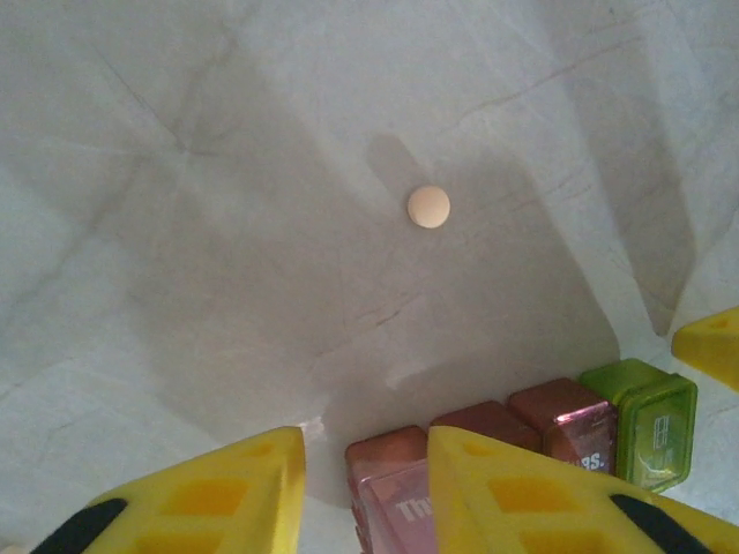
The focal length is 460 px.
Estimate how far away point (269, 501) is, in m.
0.065
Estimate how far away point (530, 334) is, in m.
0.150
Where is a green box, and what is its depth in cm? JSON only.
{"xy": [655, 401], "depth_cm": 14.0}
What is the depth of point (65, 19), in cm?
9.4
